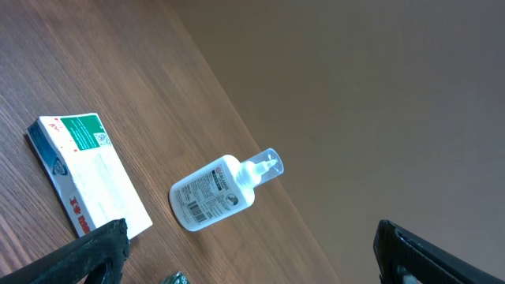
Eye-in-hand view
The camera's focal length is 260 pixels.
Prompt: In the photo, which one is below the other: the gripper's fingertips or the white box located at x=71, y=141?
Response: the gripper's fingertips

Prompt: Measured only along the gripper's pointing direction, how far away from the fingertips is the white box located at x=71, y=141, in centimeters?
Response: approx. 11.7 cm

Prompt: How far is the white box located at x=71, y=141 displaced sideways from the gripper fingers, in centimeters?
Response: left: 15.0 cm

